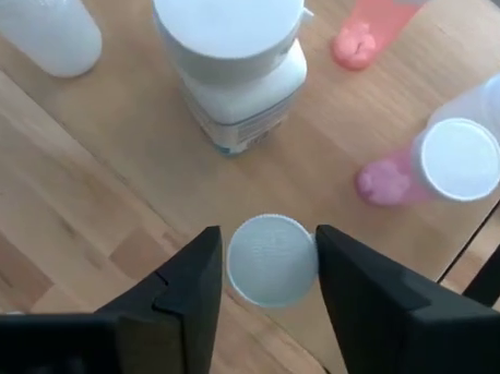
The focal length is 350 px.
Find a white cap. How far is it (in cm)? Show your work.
Pixel: (266, 260)
Edges: (272, 214), (272, 308)
Apparent size = 308 - 214 = 94 px
True size ≈ 2.7 cm
Distance from the camera = focal length * true size / apparent size = 350 * 2.7 / 94 = 10.1 cm
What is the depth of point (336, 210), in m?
0.165
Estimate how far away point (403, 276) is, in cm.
7.2
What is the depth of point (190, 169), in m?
0.164
